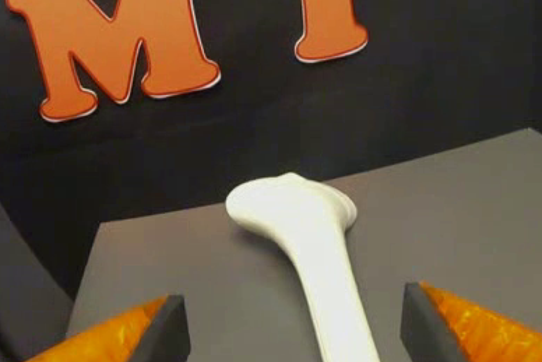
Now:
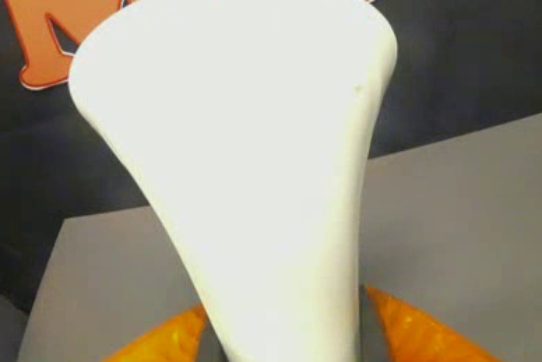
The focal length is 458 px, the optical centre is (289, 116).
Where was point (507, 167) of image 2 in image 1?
[472, 172]
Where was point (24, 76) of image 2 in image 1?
[44, 108]
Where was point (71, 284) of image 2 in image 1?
[114, 269]
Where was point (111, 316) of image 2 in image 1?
[154, 289]
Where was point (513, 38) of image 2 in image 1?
[486, 79]
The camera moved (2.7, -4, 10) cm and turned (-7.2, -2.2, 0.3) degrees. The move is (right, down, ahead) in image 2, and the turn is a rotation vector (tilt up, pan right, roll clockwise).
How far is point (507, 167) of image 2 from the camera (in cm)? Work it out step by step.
Match in image 1: (472, 172)
Lens distortion: too large to triangulate
Depth ≈ 36.5 cm
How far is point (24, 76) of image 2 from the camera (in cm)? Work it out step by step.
Match in image 1: (44, 108)
Lens distortion: too large to triangulate
Depth ≈ 74.9 cm
